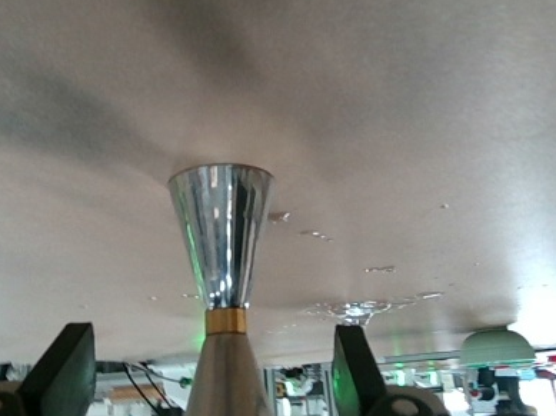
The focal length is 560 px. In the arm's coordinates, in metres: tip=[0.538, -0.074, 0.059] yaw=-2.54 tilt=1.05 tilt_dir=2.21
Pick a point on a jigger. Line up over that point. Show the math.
Jigger: pixel (222, 240)
Going straight down, the gripper lands at: (201, 161)
Error right in the image: about 0.005 m
Error up in the image: about -0.016 m
Image right, in the arm's axes = (cos(yaw), sin(yaw)) = (cos(-2.54), sin(-2.54)) = (-0.824, -0.566)
Image up, in the arm's axes = (-sin(yaw), cos(yaw)) = (0.566, -0.824)
Move = error right * image right + error up * image up = 0.005 * (-0.824, -0.566) + (-0.016) * (0.566, -0.824) = (-0.013, 0.010) m
New position = tip + move = (0.538, -0.074) + (-0.013, 0.010) = (0.525, -0.064) m
Distance to move = sqrt((-0.013)^2 + 0.010^2) = 0.016 m
Lined up before the move (within 0.02 m)? 0.016 < 0.02, so yes
